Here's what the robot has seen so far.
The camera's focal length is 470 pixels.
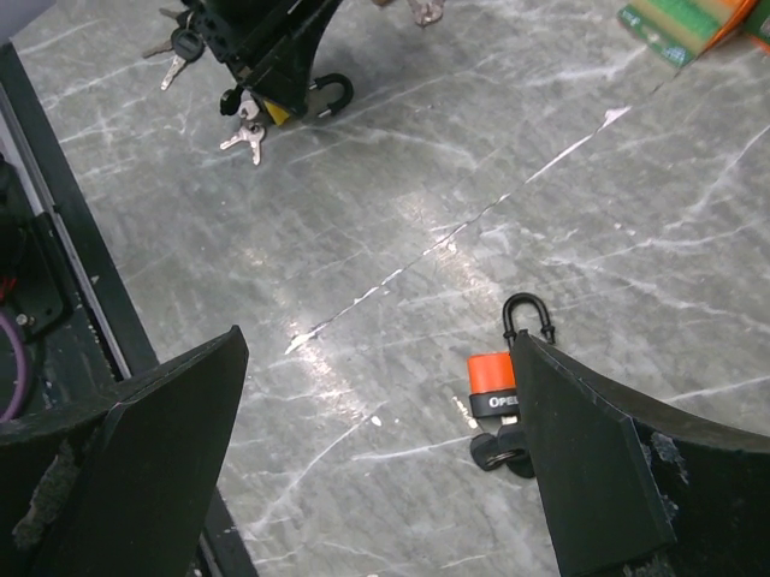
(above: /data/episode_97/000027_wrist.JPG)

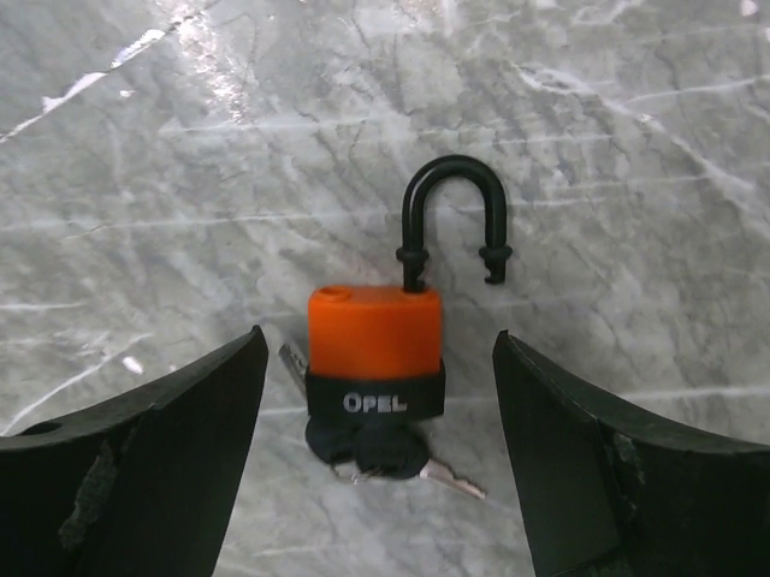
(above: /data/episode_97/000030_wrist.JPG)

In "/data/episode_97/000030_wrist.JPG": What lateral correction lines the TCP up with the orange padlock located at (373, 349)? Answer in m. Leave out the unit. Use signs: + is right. -0.001
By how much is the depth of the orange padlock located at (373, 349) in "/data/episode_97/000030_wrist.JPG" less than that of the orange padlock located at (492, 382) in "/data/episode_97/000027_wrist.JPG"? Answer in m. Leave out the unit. 0.169
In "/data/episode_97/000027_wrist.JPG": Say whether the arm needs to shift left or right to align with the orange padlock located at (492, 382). right
